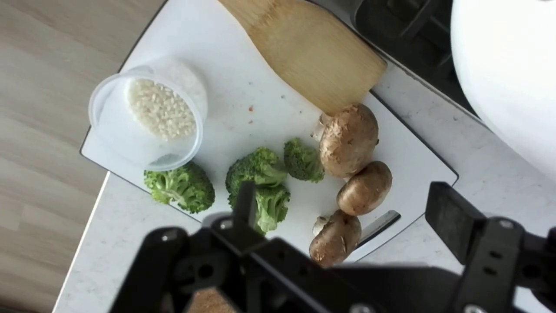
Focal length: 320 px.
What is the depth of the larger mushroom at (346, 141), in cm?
24.4
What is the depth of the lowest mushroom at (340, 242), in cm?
29.4
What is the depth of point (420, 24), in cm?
19.4
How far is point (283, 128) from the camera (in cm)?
27.4
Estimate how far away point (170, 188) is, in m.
0.260
